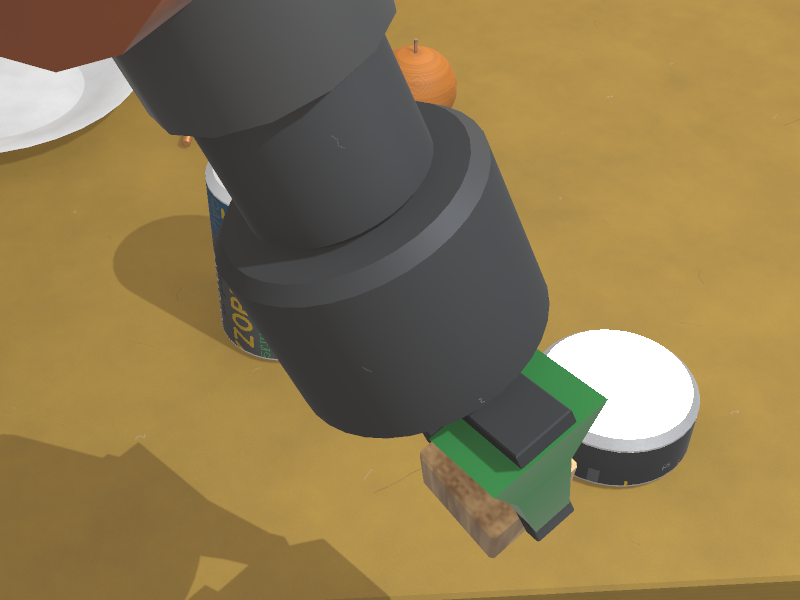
> How far is the can located at (634, 407) from me, looking through this camera? Round it.
56 cm
> How far is point (8, 62) from me, looking through this camera? Round it.
85 cm
> How far is point (439, 320) from me, looking through this camera? Round it.
29 cm
> How far is point (363, 455) from me, looking through this camera? Round it.
58 cm
> How far is point (351, 229) from me, looking through this camera? Round it.
28 cm
> How far is point (221, 295) from me, looking through this camera? Round it.
62 cm
> Estimate the camera's range to point (634, 369). Round it.
58 cm
> What's the distance from my viewpoint to point (540, 256)? Round it.
70 cm
